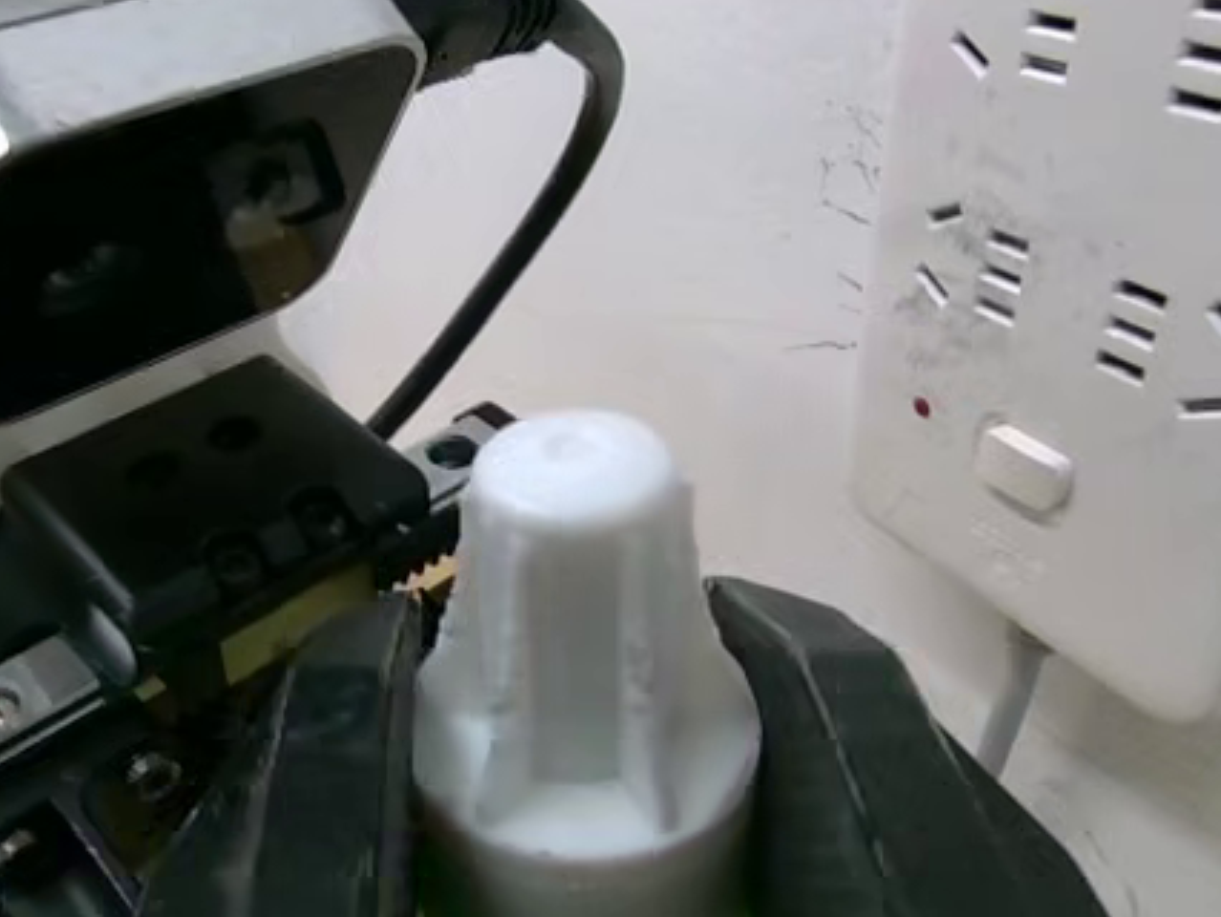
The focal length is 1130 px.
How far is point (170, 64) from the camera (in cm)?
8.2
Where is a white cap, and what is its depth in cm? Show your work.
Location: (589, 712)
Edge pixels: (417, 717), (755, 717)
Size in pixels = 755 - 417 = 338 px
True size ~ 2.4 cm
Depth = focal length * true size / size in pixels = 1130 * 2.4 / 338 = 8.0 cm
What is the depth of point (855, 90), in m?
0.255
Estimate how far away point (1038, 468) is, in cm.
18.9
